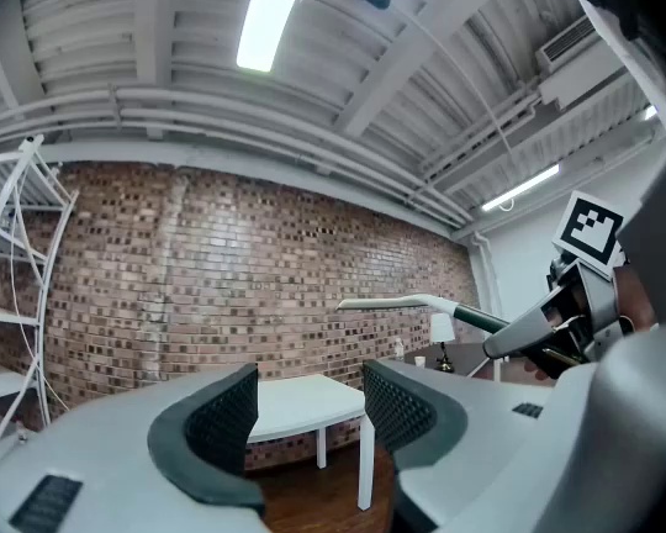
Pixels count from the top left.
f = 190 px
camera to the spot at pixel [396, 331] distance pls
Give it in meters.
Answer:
1.81 meters
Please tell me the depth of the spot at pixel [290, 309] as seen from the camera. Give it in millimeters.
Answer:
1320 millimeters
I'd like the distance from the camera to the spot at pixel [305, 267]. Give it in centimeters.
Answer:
149 centimeters
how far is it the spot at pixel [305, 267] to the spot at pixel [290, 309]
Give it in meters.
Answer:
0.37 meters
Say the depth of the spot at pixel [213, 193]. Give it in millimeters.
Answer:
1265 millimeters
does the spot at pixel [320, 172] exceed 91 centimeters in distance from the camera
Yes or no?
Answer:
yes
